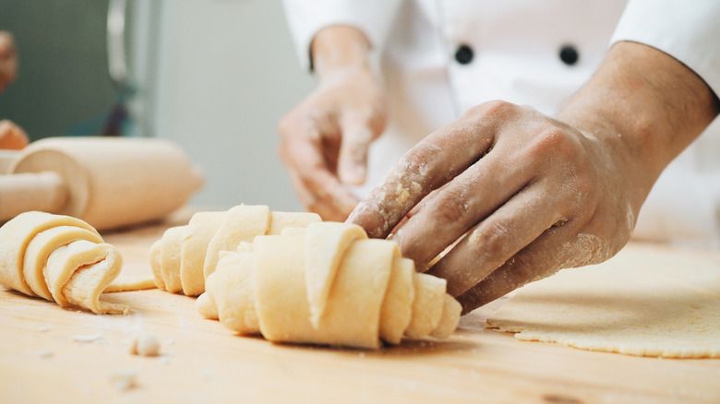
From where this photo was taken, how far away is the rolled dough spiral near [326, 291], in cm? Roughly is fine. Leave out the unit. 44
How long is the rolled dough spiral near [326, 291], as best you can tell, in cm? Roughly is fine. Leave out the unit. 12
